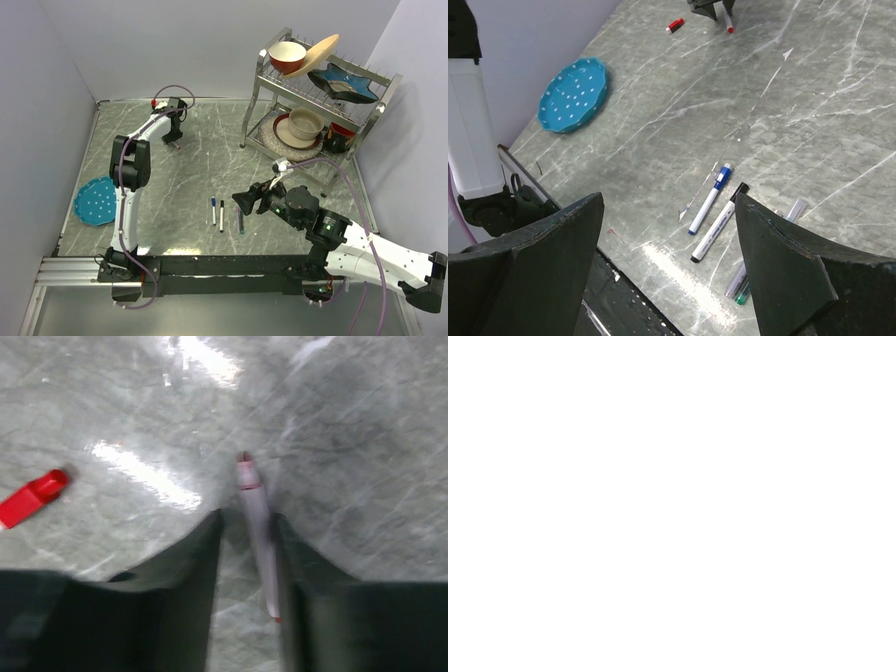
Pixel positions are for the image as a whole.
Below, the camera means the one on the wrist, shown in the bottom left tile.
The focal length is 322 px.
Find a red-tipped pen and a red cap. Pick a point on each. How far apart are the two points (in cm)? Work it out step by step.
Red-tipped pen: pixel (260, 538), depth ≈ 15.5 cm
Red cap: pixel (33, 497), depth ≈ 13.9 cm
Offset across the image ≈ 10.2 cm
Depth offset = 15.5 − 13.9 = 1.6 cm
Distance = √(offset across the image² + depth offset²) = √(10.2² + 1.6²) = 10.3 cm
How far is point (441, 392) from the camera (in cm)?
13.6
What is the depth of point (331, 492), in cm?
14.9
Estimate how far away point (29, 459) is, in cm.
14.8
